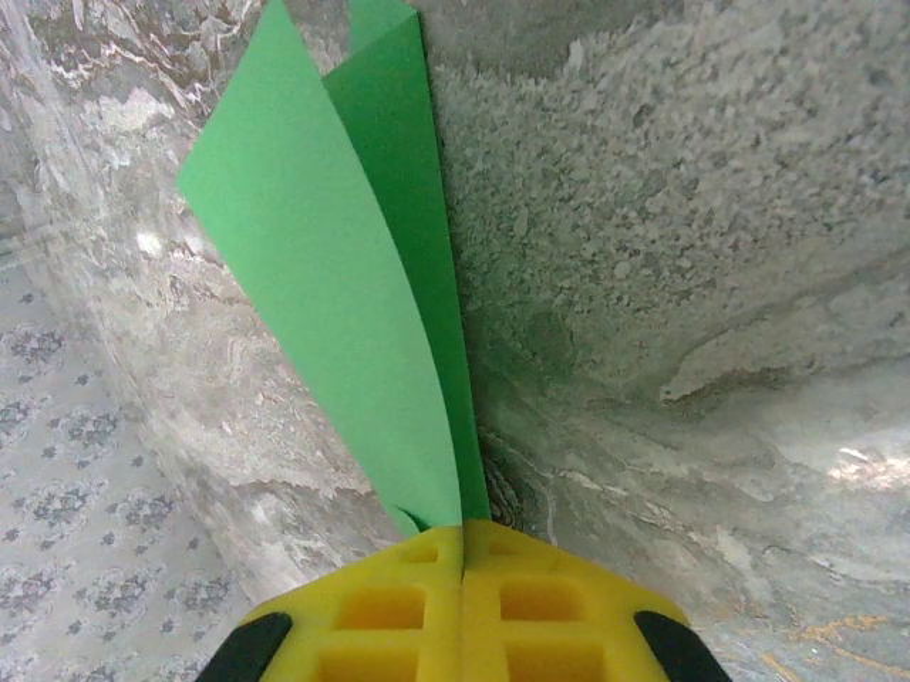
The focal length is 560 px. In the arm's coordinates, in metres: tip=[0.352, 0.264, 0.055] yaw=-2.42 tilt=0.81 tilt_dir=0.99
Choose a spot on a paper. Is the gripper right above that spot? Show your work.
Paper: pixel (310, 181)
Spot straight below the gripper: (588, 435)
Gap right in the picture: about -0.061 m
Gap up in the picture: about 0.044 m
Picture right, in the arm's axes = (cos(yaw), sin(yaw)) = (cos(-2.42), sin(-2.42)) = (-0.751, -0.661)
Picture up, in the arm's axes = (-sin(yaw), cos(yaw)) = (0.661, -0.751)
Move = gap right * picture right + gap up * picture up = -0.061 * (-0.751, -0.661) + 0.044 * (0.661, -0.751) = (0.075, 0.007) m
Goal = tip + move = (0.352, 0.264) + (0.075, 0.007) = (0.427, 0.271) m
Distance to move = sqrt(0.075^2 + 0.007^2) = 0.075 m
Lined up (within 0.02 m)? 0.075 >= 0.02, so no
